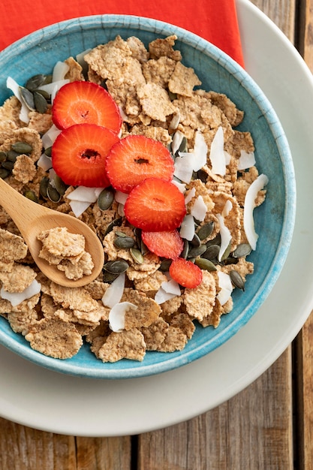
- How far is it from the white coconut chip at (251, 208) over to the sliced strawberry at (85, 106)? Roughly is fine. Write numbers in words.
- nine centimetres
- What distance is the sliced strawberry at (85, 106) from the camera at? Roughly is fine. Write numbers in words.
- thirty-eight centimetres
